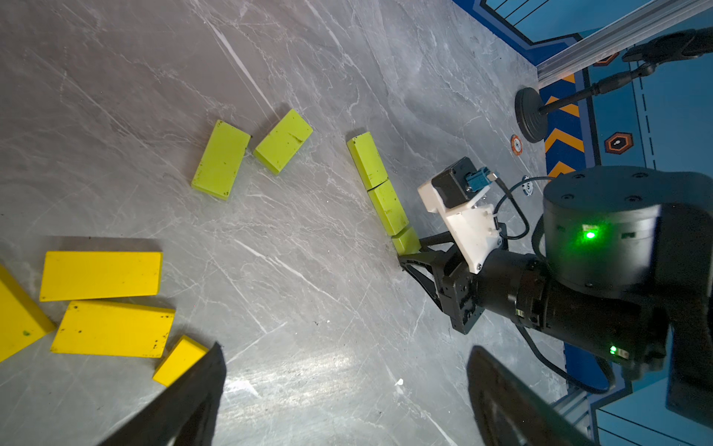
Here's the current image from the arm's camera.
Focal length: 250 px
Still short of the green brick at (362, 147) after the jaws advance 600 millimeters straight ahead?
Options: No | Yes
No

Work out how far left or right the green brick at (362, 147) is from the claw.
right by 17 millimeters

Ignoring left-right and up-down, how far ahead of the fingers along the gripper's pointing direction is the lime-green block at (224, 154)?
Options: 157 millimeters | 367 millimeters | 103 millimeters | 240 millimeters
157 millimeters

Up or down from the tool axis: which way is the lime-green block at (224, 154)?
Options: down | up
up

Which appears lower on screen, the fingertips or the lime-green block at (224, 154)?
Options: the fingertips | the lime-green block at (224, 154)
the fingertips

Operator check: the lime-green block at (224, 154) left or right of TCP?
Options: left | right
left

